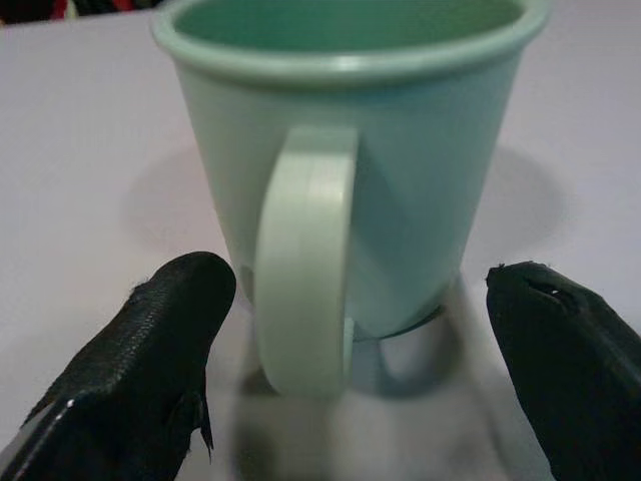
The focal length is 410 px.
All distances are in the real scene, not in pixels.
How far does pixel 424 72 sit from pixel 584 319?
1.95 inches

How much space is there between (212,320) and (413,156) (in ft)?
0.170

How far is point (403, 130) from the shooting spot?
0.249ft

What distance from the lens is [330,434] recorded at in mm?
111

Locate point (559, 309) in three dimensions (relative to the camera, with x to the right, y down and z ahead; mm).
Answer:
(43, 11, 73)

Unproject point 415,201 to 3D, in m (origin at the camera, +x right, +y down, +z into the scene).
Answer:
(0.021, -0.009, 0.090)

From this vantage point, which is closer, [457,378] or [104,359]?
[104,359]

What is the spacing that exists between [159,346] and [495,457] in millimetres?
89

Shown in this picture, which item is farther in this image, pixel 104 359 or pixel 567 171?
pixel 567 171

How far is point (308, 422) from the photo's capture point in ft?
0.371

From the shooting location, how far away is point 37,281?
0.156 m

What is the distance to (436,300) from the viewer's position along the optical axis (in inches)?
5.09

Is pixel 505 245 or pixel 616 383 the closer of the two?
pixel 616 383

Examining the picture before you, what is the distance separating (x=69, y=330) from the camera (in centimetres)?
13.9

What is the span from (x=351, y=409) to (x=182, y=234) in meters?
0.100

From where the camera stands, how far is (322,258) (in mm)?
61

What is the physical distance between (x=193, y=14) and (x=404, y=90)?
5.9 cm

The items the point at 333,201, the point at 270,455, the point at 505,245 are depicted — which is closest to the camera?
the point at 333,201

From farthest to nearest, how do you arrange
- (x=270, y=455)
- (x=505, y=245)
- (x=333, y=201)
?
(x=505, y=245)
(x=270, y=455)
(x=333, y=201)

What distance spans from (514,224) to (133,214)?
0.534ft

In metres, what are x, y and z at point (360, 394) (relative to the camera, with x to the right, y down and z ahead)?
(0.011, 0.043, 0.117)

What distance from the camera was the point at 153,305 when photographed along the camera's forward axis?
0.070 metres

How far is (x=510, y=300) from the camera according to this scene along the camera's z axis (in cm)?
8.6
